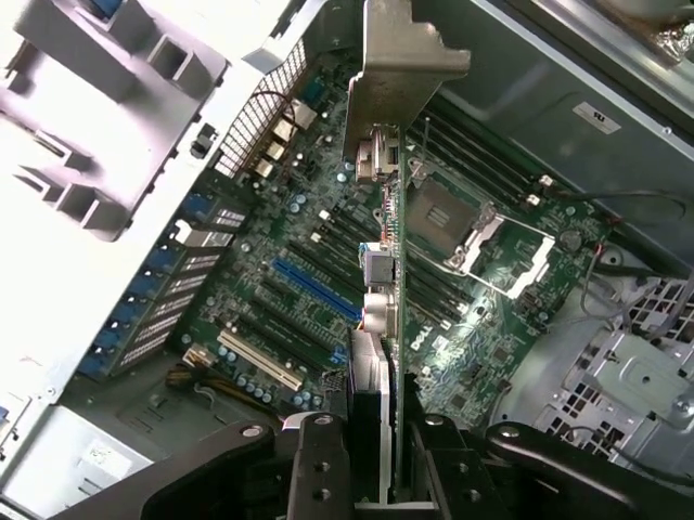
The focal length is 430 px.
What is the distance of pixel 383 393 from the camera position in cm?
11.9

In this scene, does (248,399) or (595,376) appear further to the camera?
(248,399)

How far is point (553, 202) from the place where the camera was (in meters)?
0.391

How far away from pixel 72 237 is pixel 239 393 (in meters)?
0.218

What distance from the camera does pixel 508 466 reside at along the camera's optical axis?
9.7 cm

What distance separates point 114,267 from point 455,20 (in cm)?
25.8

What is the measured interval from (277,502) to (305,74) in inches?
13.01

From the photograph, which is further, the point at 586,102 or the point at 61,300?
the point at 61,300

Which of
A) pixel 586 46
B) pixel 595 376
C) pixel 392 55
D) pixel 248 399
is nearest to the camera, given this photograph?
pixel 392 55

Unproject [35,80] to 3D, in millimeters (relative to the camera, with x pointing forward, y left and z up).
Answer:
(391, 287, 171)

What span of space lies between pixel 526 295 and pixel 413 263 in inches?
4.13

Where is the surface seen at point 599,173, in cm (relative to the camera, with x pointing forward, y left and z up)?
(34.2, -20.5, 7.4)

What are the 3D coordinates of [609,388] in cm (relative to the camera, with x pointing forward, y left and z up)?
(32.0, -20.0, -9.3)

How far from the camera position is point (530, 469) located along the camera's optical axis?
94mm

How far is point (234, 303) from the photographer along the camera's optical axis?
38.9 centimetres

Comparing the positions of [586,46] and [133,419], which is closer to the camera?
[586,46]

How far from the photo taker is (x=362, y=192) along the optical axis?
15.17 inches

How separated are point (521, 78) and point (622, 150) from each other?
8.7cm

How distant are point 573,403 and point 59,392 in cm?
41.2

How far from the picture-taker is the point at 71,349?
0.788 feet

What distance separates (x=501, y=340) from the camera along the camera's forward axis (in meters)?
0.396

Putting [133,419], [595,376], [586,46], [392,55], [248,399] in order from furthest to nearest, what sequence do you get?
[248,399], [595,376], [133,419], [586,46], [392,55]

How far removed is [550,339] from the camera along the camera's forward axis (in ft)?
1.328
